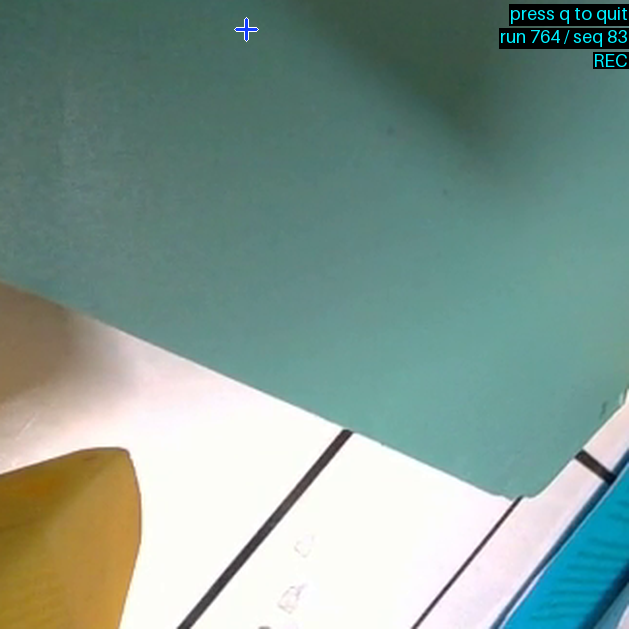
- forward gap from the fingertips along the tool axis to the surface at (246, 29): 1.9 centimeters.
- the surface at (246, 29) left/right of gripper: Left.
